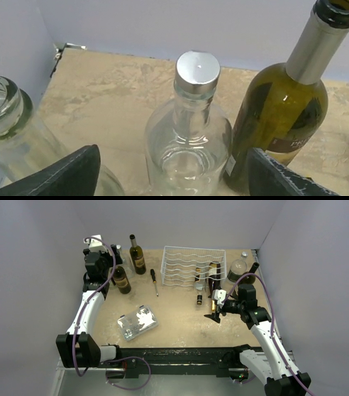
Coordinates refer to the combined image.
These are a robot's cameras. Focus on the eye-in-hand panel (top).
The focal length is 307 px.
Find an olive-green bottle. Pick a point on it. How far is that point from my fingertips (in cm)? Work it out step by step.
Where the fingertips would meet: at (172, 153), depth ≈ 14.8 cm
Olive-green bottle: at (290, 94), depth ≈ 25.4 cm
Forward = object depth - fingertip depth = 25.4 - 14.8 = 10.6 cm
Right of the fingertips ≈ 9.3 cm
Down from the fingertips ≈ -3.1 cm
Total distance = √(forward² + right² + down²) = √(10.6² + 9.3² + (-3.1)²) = 14.4 cm
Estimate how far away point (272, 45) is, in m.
0.509
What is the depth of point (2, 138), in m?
0.129
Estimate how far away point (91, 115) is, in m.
0.475
